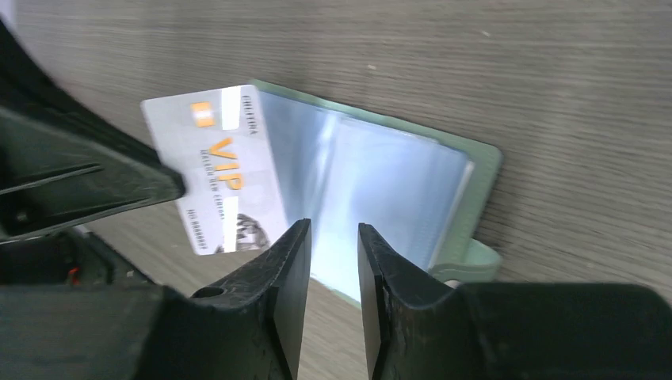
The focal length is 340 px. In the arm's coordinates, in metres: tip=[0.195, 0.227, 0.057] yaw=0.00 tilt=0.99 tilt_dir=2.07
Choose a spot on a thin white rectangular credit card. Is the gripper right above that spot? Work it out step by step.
Thin white rectangular credit card: at (206, 124)
Spot straight below the gripper: (378, 219)
Error right in the picture ≈ -0.054 m
Error up in the picture ≈ 0.047 m
Picture right, in the arm's axes = (cos(yaw), sin(yaw)) = (cos(0.00), sin(0.00)) = (1.000, 0.000)
Picture up, in the arm's axes = (-sin(yaw), cos(yaw)) = (0.000, 1.000)
Move = error right * picture right + error up * picture up = -0.054 * (1.000, 0.000) + 0.047 * (0.000, 1.000) = (-0.054, 0.047) m
Target = tip + move = (0.195, 0.227) + (-0.054, 0.047) = (0.141, 0.274) m
Distance to move = sqrt((-0.054)^2 + 0.047^2) = 0.072 m
Lined up (within 0.02 m)? 0.072 >= 0.02, so no
